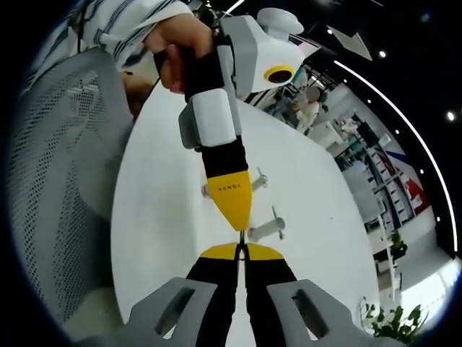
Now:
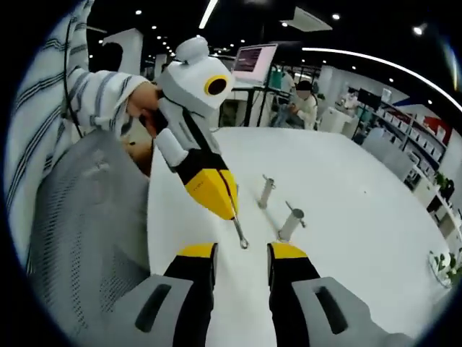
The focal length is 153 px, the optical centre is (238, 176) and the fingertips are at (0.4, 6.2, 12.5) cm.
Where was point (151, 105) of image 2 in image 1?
[195, 43]
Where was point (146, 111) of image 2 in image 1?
[176, 49]
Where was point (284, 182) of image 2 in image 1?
[274, 183]
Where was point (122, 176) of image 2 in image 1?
[108, 108]
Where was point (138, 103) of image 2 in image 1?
[170, 33]
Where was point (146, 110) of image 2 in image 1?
[175, 47]
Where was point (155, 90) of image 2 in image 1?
[211, 32]
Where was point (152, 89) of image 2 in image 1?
[204, 27]
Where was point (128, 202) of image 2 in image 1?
[105, 134]
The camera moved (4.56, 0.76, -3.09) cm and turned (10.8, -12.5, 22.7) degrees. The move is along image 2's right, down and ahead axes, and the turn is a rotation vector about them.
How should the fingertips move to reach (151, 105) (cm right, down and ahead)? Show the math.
Same point in image 1: (195, 43)
Lens distortion: too large to triangulate
Depth ~ 14.8 cm
Right of the camera ~ -10.4 cm
Down from the camera ~ -8.6 cm
From the fingertips = (right, down, depth) - fingertips = (-10.4, -8.6, 14.8) - (0.4, 6.2, 12.5) = (-10.8, -14.8, 2.3) cm
Between the fingers? no
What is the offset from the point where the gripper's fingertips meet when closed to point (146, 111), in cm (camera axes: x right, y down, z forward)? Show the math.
Same point in image 1: (176, 49)
Lens distortion: too large to triangulate
Depth ~ 15.8 cm
Right of the camera ~ -11.8 cm
Down from the camera ~ -8.3 cm
From the fingertips = (right, down, depth) - fingertips = (-11.8, -8.3, 15.8) - (0.4, 6.2, 12.5) = (-12.2, -14.5, 3.3) cm
Between the fingers? no
